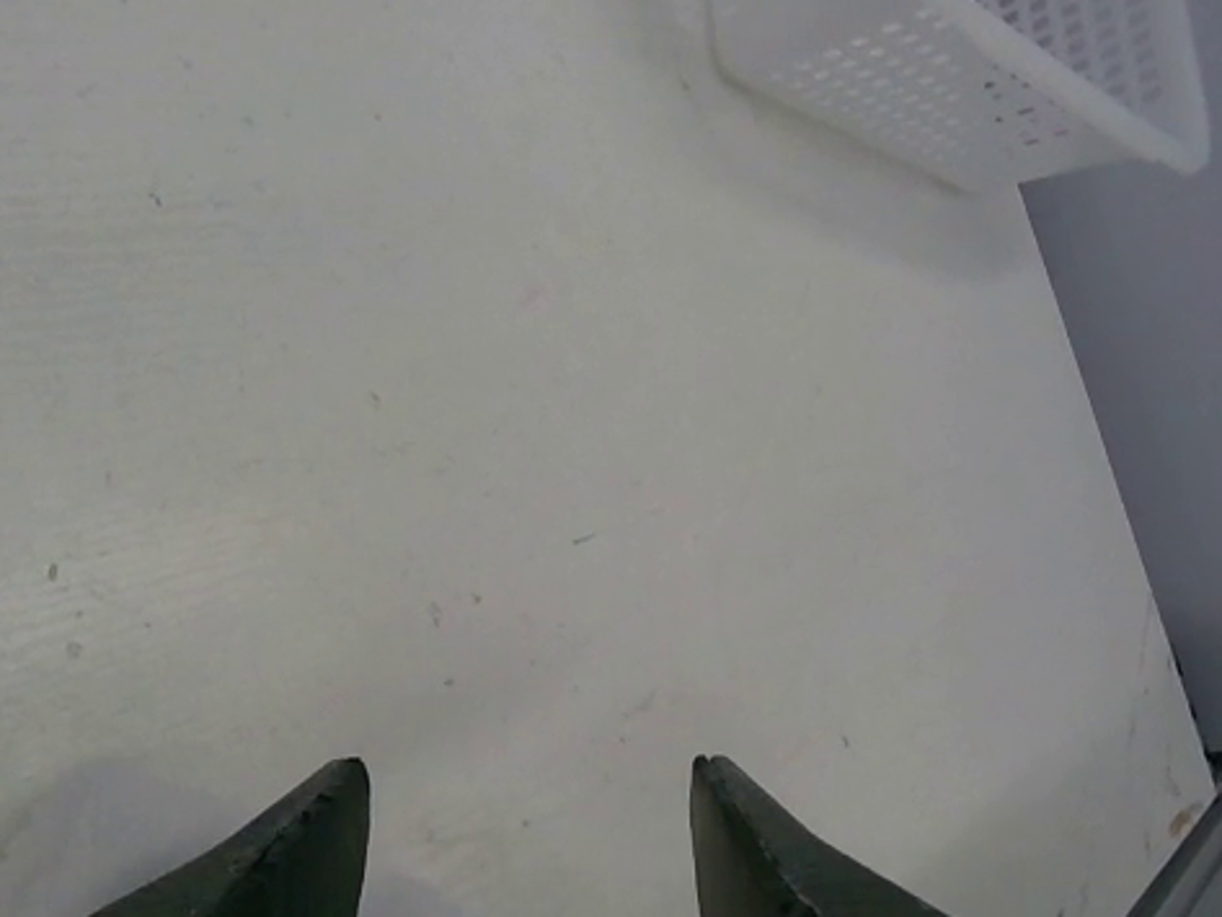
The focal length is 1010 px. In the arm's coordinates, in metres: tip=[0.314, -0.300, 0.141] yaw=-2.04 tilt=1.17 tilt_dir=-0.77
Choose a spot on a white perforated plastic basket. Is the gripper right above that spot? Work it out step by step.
White perforated plastic basket: at (993, 81)
Spot straight below the gripper: (245, 801)
Offset right in the image ≈ 0.236 m
Offset up in the image ≈ 0.277 m
Image right, in the arm's axes = (cos(yaw), sin(yaw)) = (cos(-2.04), sin(-2.04)) = (-0.452, -0.892)
Image up, in the arm's axes = (-sin(yaw), cos(yaw)) = (0.892, -0.452)
Move = offset right × image right + offset up × image up = 0.236 × (-0.452, -0.892) + 0.277 × (0.892, -0.452) = (0.140, -0.336) m
Target = tip + move = (0.314, -0.300) + (0.140, -0.336) = (0.454, -0.636) m
Distance to move = √(0.140² + (-0.336)²) = 0.364 m
Lined up (within 0.02 m)? 0.364 ≥ 0.02, so no
